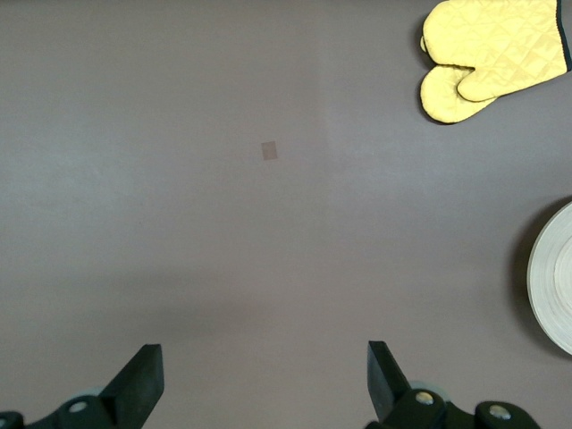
**Question:** Estimate how far from the lens the plate near (554,291) is.
**Answer:** 573 mm.

**Question:** Estimate how far from the lens the oven mitt near (488,54) is.
**Answer:** 559 mm.

**Question:** Estimate how far from the lens the spot at pixel (65,275) is.
**Answer:** 591 mm.

**Question:** Estimate how far from the lens the spot at pixel (546,194) is.
**Answer:** 593 mm.

**Question:** Estimate how far from the lens the spot at pixel (77,156) is.
**Answer:** 584 mm.

**Question:** Estimate how far from the lens the spot at pixel (523,183) is.
**Answer:** 592 mm.

**Question:** Need depth of the spot at pixel (480,342) from the camera.
**Answer:** 602 mm.

**Question:** What distance is the spot at pixel (74,162) from the camera at?
**Answer:** 585 mm.

